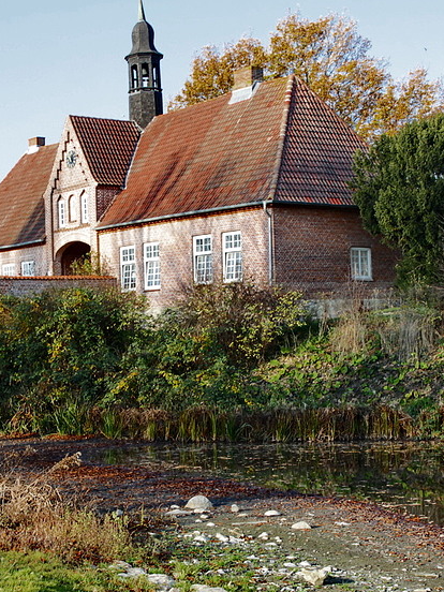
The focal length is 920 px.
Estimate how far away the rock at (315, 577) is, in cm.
761.3
